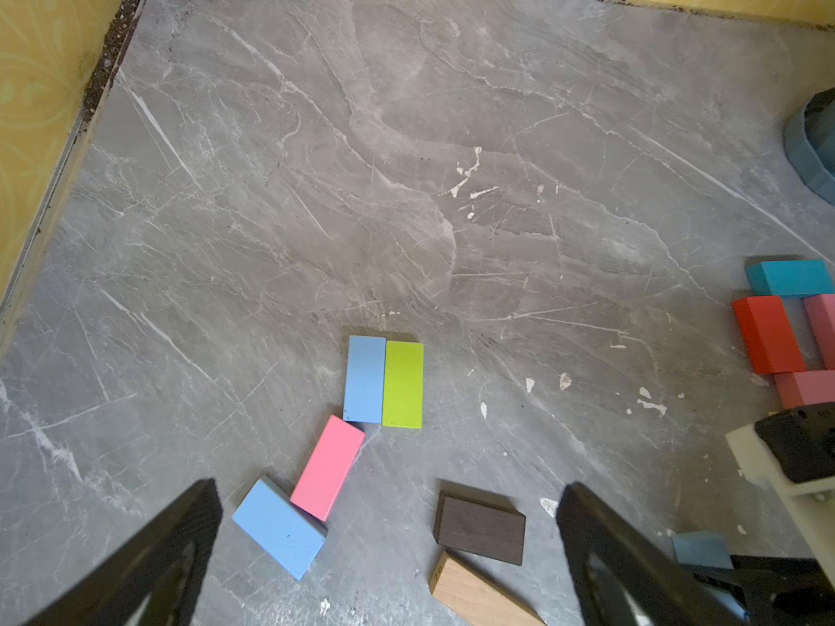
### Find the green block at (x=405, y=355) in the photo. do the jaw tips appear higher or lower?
lower

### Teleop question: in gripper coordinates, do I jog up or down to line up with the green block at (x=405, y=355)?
down

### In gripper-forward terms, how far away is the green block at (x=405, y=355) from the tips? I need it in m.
0.164

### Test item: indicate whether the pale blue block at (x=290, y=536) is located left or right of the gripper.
left

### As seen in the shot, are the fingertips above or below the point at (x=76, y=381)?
below

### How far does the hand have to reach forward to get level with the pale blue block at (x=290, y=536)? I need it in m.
0.082

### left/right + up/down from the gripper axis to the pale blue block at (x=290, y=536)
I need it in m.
left: 0.062, down: 0.150

